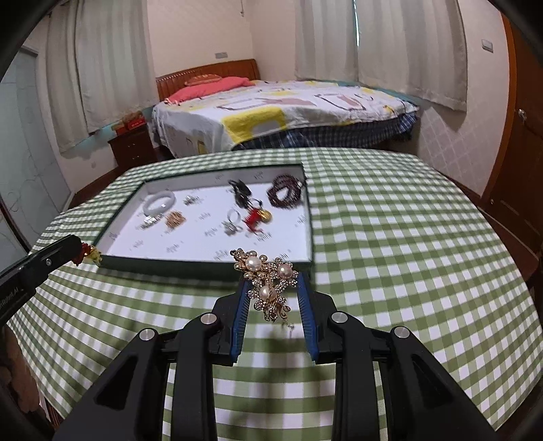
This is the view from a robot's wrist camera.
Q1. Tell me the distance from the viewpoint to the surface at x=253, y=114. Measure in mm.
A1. 586 mm

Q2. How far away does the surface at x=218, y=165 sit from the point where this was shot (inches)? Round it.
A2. 20 in

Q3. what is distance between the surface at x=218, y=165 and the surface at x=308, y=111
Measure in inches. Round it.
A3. 17 in

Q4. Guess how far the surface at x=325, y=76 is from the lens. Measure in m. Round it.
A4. 1.54 m

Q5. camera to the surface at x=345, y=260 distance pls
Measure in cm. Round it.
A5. 23 cm

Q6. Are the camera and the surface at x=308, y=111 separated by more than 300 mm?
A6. yes

